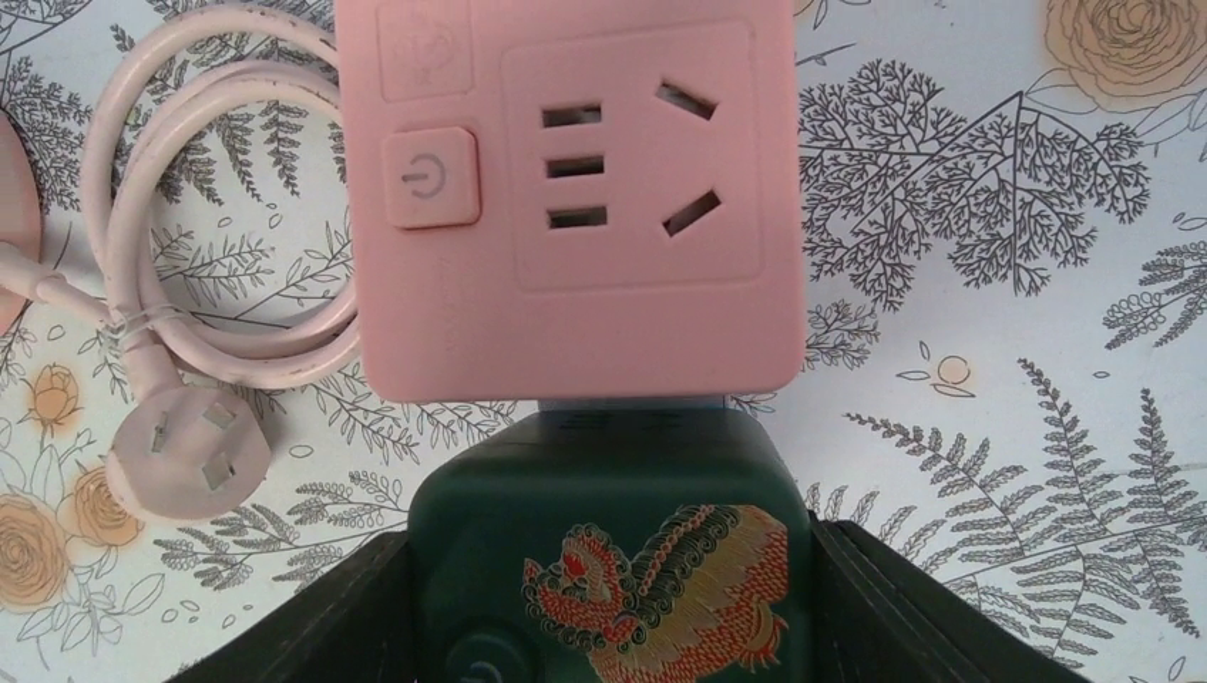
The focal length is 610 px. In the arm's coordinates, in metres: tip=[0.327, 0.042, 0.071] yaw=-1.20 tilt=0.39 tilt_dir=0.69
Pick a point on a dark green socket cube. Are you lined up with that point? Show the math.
Dark green socket cube: pixel (609, 527)
Where the gripper would land: (618, 564)
Error right in the image ≈ 0.001 m
Error up in the image ≈ 0.011 m
Image right, in the arm's axes = (cos(yaw), sin(yaw)) = (cos(-1.20), sin(-1.20)) = (0.362, -0.932)
Image up, in the arm's axes = (-sin(yaw), cos(yaw)) = (0.932, 0.362)
Move = error right × image right + error up × image up = 0.001 × (0.362, -0.932) + 0.011 × (0.932, 0.362) = (0.011, 0.003) m
New position = tip + move = (0.327, 0.042) + (0.011, 0.003) = (0.338, 0.045) m
Length of the move = √(0.011² + 0.003²) = 0.011 m
Lined up (within 0.02 m)? 0.011 < 0.02, so yes
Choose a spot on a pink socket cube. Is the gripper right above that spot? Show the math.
Pink socket cube: pixel (571, 127)
Where the gripper would land: (618, 564)
Error right in the image ≈ -0.003 m
Error up in the image ≈ 0.062 m
Image right, in the arm's axes = (cos(yaw), sin(yaw)) = (cos(-1.20), sin(-1.20)) = (0.362, -0.932)
Image up, in the arm's axes = (-sin(yaw), cos(yaw)) = (0.932, 0.362)
Move = error right × image right + error up × image up = -0.003 × (0.362, -0.932) + 0.062 × (0.932, 0.362) = (0.057, 0.025) m
New position = tip + move = (0.327, 0.042) + (0.057, 0.025) = (0.384, 0.067) m
Length of the move = √(0.057² + 0.025²) = 0.062 m
Lined up (within 0.02 m)? 0.062 ≥ 0.02, so no
